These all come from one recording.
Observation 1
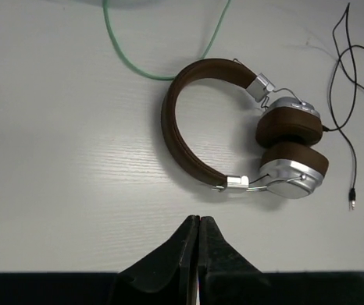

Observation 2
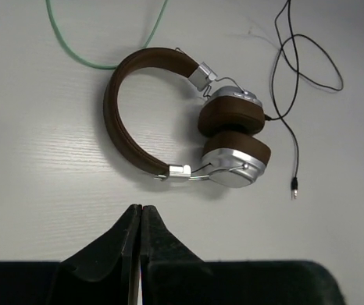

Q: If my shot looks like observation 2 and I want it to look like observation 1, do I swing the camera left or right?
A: left
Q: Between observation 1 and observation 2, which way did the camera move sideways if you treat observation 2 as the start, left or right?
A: left
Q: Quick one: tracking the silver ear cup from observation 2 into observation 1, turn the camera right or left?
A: right
